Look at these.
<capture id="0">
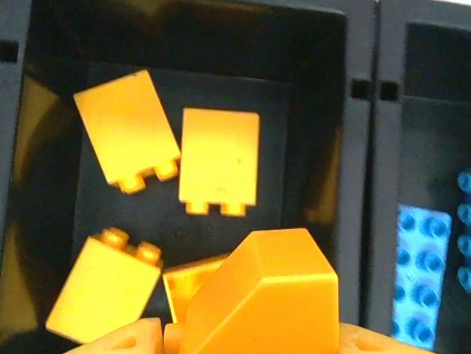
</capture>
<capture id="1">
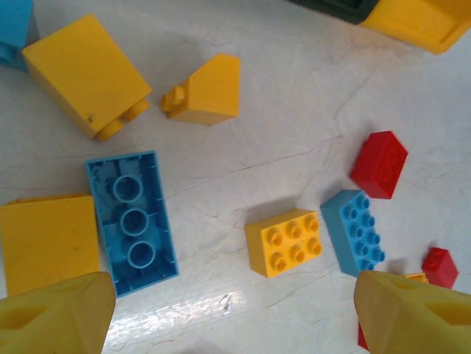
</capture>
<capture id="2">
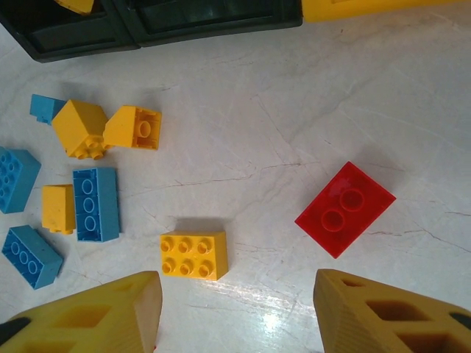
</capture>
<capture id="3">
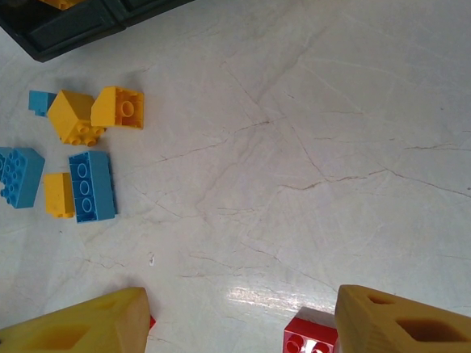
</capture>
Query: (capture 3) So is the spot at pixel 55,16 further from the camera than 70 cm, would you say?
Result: no
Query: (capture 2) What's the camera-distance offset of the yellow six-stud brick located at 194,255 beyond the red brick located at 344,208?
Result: ~4.6 cm
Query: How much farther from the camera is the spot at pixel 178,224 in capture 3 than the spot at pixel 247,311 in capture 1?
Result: 7.0 cm
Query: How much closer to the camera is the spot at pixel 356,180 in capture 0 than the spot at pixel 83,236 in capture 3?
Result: 18.9 cm
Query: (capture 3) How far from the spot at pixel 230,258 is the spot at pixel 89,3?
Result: ~22.4 cm
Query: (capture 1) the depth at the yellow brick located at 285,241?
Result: ~18.5 cm
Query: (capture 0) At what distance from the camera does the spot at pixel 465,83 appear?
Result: ~20.3 cm
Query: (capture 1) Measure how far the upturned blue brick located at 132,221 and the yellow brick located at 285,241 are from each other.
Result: ~9.6 cm
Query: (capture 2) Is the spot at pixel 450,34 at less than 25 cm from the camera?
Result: yes
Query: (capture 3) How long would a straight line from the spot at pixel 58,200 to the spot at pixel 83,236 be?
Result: ~5.3 cm
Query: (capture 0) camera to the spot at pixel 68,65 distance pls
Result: ~17.7 cm
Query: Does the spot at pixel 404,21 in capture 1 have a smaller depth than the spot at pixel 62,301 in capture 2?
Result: no
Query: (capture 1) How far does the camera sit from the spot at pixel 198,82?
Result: ~14.2 cm
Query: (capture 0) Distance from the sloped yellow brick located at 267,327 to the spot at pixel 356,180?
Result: ~7.8 cm
